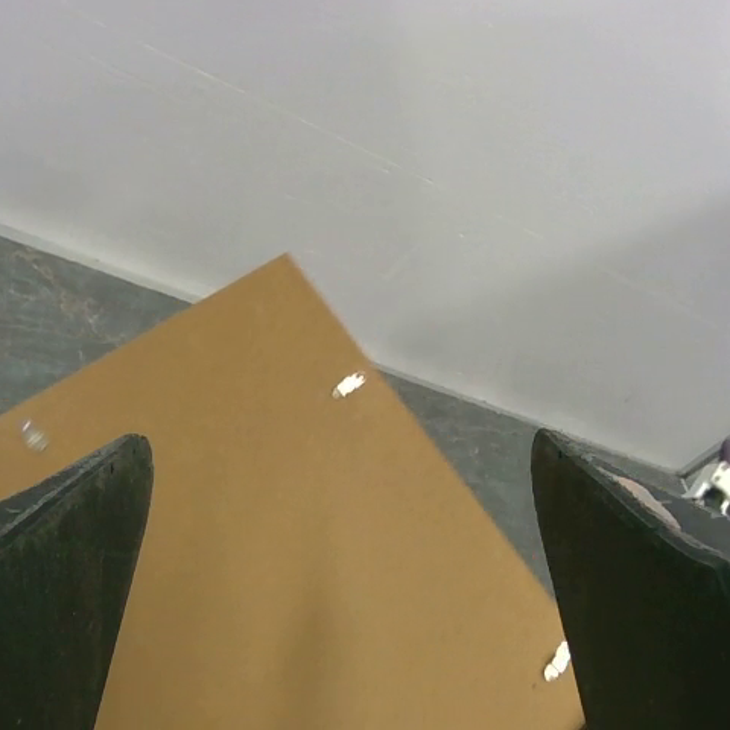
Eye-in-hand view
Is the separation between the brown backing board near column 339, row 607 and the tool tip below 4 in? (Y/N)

N

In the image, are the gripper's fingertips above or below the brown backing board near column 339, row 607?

above

